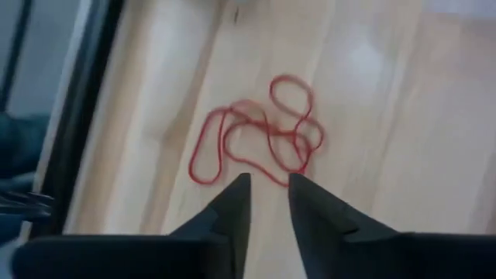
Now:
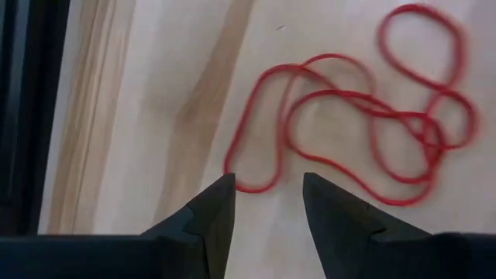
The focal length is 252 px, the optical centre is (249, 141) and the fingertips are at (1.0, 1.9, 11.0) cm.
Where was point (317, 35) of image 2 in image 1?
[237, 91]
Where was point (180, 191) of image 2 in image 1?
[163, 187]
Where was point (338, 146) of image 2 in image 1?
[253, 152]
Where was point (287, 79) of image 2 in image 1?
[222, 115]
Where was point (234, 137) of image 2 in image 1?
[194, 151]
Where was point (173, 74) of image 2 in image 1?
[160, 115]
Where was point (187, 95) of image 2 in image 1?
[168, 127]
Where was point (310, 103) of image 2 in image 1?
[236, 128]
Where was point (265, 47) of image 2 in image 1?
[210, 98]
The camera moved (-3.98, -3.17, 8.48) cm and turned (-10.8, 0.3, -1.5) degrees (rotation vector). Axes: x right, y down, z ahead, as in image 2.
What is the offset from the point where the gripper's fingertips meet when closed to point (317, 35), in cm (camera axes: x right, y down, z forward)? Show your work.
In image 1: (237, 91)
Lens distortion: small
Corrected for the turn = (237, 91) rotated by (10.8, -0.3, 1.5) degrees = (237, 39)
Disparity in x = 237 − 317 = -80 px
Pixels from centre = 237 − 249 = -12 px
Depth = (focal length × move right − pixels from centre × move ahead) ÷ disparity = (252 × (-3.98) − (-12) × 8.48) ÷ (-80) = (-1002.96 − (-101.76)) ÷ (-80) = -901.2 ÷ (-80) = 11.3 cm
Right of the camera = (x − centre x) × depth ÷ focal length = (317 − 249) × 11.3 ÷ 252 = 3.0 cm
Down from the camera = (y − centre y) × depth ÷ focal length = (35 − 141) × 11.3 ÷ 252 = -4.8 cm
Offset = (right, down, depth) − fingertips = (3.0, -4.8, 11.3) − (1.0, 1.9, 11.0) = (2.0, -6.7, 0.3) cm
Is that point where the fingertips would close? no
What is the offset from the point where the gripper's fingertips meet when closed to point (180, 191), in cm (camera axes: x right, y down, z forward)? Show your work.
In image 1: (163, 187)
Lens distortion: small
Corrected for the turn = (163, 187) rotated by (10.8, -0.3, 1.5) degrees = (162, 137)
Disparity in y = 137 − 191 = -54 px
Pixels from centre = 137 − 141 = -4 px
Depth = (focal length × move down − pixels from centre × move ahead) ÷ disparity = (252 × (-3.17) − (-4) × 8.48) ÷ (-54) = (-798.84 − (-33.92)) ÷ (-54) = -764.92 ÷ (-54) = 14.2 cm
Right of the camera = (x − centre x) × depth ÷ focal length = (180 − 249) × 14.2 ÷ 252 = -3.9 cm
Down from the camera = (y − centre y) × depth ÷ focal length = (191 − 141) × 14.2 ÷ 252 = 2.8 cm
Offset = (right, down, depth) − fingertips = (-3.9, 2.8, 14.2) − (1.0, 1.9, 11.0) = (-4.9, 0.9, 3.2) cm
Is that point where the fingertips would close? no
